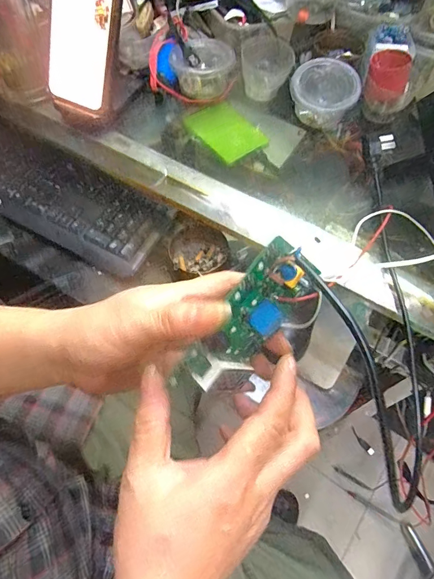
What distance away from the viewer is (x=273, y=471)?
239 mm

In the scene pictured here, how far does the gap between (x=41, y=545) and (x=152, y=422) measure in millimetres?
162

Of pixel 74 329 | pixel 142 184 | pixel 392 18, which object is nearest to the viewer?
pixel 74 329

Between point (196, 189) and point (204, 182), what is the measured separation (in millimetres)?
13

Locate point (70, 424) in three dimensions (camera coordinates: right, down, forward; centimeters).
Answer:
(-17.2, 15.9, 46.5)

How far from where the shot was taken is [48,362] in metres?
0.27

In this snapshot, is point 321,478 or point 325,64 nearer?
point 325,64

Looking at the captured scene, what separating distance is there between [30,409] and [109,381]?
0.24m

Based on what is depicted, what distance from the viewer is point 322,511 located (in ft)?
3.45

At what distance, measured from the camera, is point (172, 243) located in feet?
1.72

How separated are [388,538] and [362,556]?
0.267 ft

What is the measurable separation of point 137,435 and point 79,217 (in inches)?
15.39

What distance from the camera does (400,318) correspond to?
376 mm

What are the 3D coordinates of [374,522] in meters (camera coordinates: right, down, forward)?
(0.412, 0.608, 1.035)

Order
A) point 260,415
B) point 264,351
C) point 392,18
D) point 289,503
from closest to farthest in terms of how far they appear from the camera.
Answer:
point 260,415 < point 264,351 < point 392,18 < point 289,503

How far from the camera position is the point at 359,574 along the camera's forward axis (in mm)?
985

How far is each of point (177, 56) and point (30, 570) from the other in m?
0.54

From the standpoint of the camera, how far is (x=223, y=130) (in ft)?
1.69

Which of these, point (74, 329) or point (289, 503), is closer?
point (74, 329)

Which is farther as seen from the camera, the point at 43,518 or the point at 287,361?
the point at 43,518

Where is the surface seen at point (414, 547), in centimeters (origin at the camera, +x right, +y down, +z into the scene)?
(49.1, 64.1, 98.5)

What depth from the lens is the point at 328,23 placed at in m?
0.52

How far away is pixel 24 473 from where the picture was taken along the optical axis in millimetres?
334
